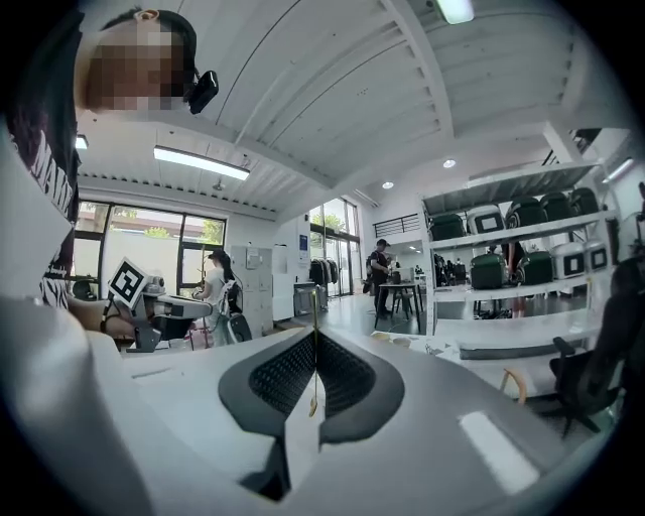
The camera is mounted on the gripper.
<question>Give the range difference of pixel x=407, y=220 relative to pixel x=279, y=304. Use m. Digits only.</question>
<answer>3.28</answer>
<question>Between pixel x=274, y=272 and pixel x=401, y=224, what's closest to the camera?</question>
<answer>pixel x=274, y=272</answer>
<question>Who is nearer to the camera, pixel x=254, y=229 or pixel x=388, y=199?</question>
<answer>pixel x=254, y=229</answer>
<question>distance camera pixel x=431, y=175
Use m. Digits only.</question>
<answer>5.28</answer>
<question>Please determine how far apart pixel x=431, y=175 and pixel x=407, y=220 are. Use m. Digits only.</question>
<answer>2.26</answer>
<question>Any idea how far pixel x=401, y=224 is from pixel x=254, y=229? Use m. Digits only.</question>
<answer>6.35</answer>
